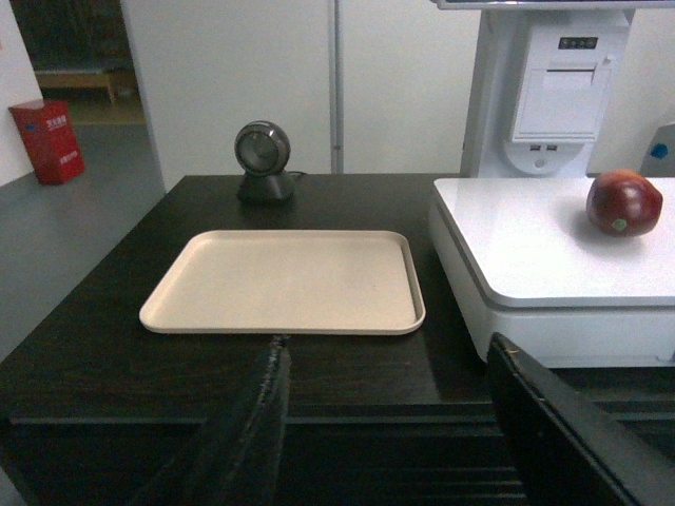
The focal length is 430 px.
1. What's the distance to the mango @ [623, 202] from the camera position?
392 millimeters
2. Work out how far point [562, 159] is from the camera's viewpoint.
634 millimeters
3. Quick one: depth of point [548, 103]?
566 millimeters
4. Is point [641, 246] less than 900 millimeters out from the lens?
Yep
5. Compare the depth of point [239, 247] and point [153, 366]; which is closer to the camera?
Point [153, 366]
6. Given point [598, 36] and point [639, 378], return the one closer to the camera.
Point [639, 378]
